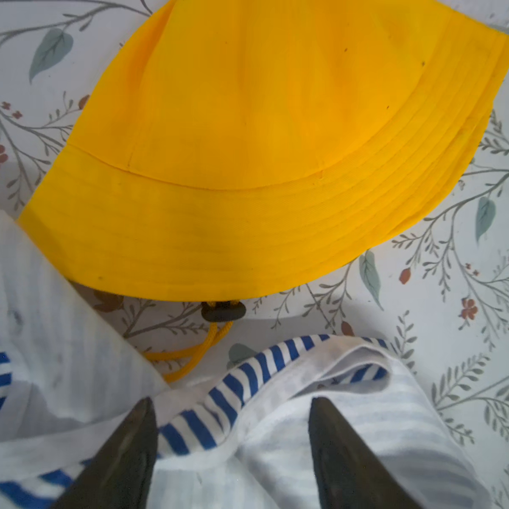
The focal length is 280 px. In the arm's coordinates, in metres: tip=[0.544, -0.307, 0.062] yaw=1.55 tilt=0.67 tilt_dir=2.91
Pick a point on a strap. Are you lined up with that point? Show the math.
Strap: at (237, 388)
Spot straight below the gripper: (233, 389)
Error right in the image ≈ 0.002 m
Error up in the image ≈ 0.000 m
Image right, in the arm's axes = (cos(yaw), sin(yaw)) = (cos(1.55), sin(1.55)) = (0.021, 1.000)
Image up, in the arm's axes = (-sin(yaw), cos(yaw)) = (-1.000, 0.021)
Move = error right × image right + error up × image up = 0.002 × (0.021, 1.000) + 0.000 × (-1.000, 0.021) = (0.000, 0.002) m
Goal = tip + move = (0.544, -0.307) + (0.000, 0.002) = (0.544, -0.305) m
Distance to move = √(0.000² + 0.002²) = 0.002 m
Lined up (within 0.02 m)? 0.002 < 0.02, so yes
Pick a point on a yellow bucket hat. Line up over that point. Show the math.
Yellow bucket hat: at (272, 155)
Spot straight below the gripper: (233, 389)
Error right in the image ≈ 0.020 m
Error up in the image ≈ 0.103 m
Image right, in the arm's axes = (cos(yaw), sin(yaw)) = (cos(1.55), sin(1.55)) = (0.021, 1.000)
Image up, in the arm's axes = (-sin(yaw), cos(yaw)) = (-1.000, 0.021)
Move = error right × image right + error up × image up = 0.020 × (0.021, 1.000) + 0.103 × (-1.000, 0.021) = (-0.103, 0.022) m
Goal = tip + move = (0.544, -0.307) + (-0.103, 0.022) = (0.441, -0.285) m
Distance to move = √((-0.103)² + 0.022²) = 0.105 m
Lined up before the move (within 0.02 m)? 0.105 ≥ 0.02, so no
